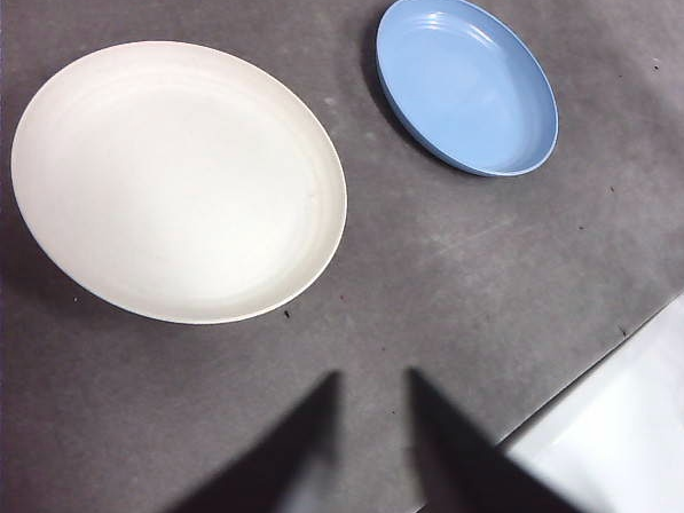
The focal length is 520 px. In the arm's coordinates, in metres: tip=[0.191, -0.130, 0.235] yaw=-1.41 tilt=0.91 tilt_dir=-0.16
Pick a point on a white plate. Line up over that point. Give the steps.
White plate: at (178, 182)
Going straight down, the gripper lands at: (235, 475)
Gap right in the picture ≈ -0.062 m
Gap up in the picture ≈ 0.177 m
Picture right, in the arm's axes = (cos(yaw), sin(yaw)) = (cos(-1.41), sin(-1.41)) = (0.160, -0.987)
Picture up, in the arm's axes = (-sin(yaw), cos(yaw)) = (0.987, 0.160)
Move = gap right × picture right + gap up × picture up = -0.062 × (0.160, -0.987) + 0.177 × (0.987, 0.160) = (0.165, 0.090) m
Target = tip + move = (0.191, -0.130) + (0.165, 0.090) = (0.356, -0.040) m
Length of the move = √(0.165² + 0.090²) = 0.188 m
Lined up before moving (within 0.02 m)? 0.188 ≥ 0.02, so no
